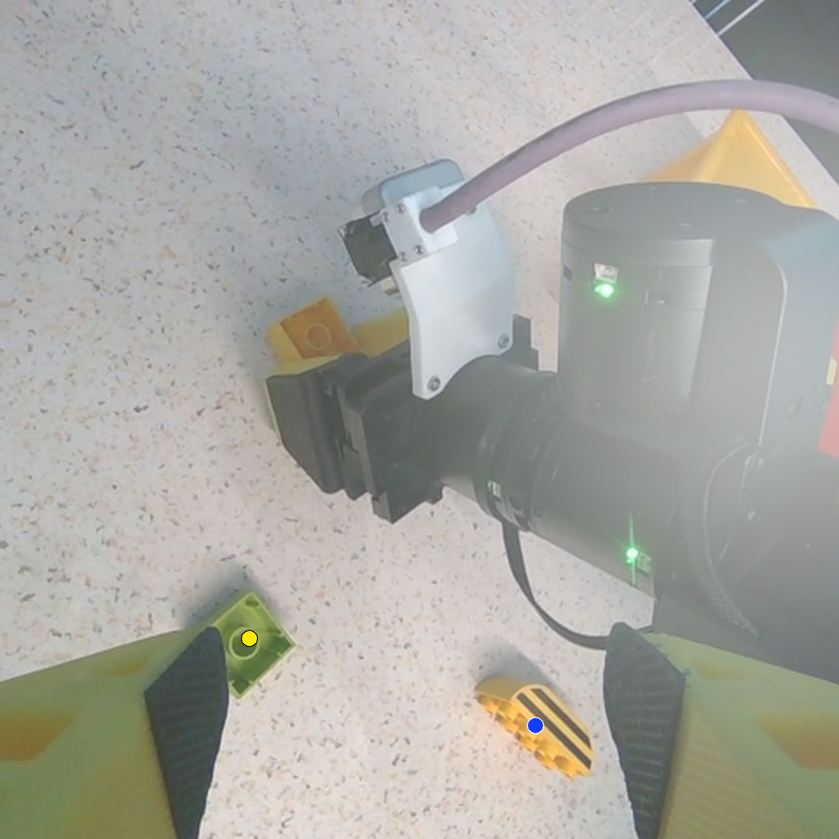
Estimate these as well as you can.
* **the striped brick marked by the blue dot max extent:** 66 millimeters
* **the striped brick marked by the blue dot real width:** 30 millimeters
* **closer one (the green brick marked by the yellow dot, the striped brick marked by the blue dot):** the green brick
